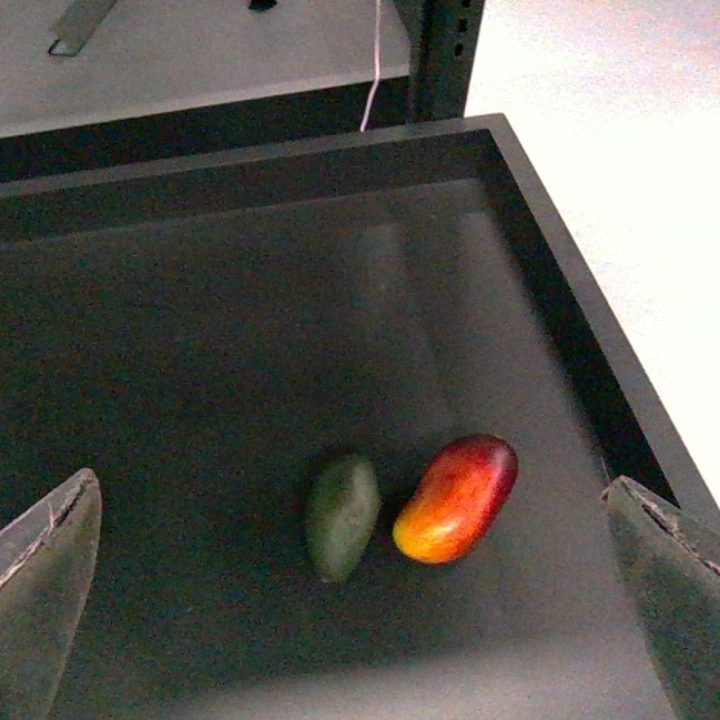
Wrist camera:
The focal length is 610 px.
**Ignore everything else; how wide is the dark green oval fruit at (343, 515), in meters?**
0.051 meters

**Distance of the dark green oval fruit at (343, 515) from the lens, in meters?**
0.436 meters

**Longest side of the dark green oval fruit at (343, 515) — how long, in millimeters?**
93 millimeters

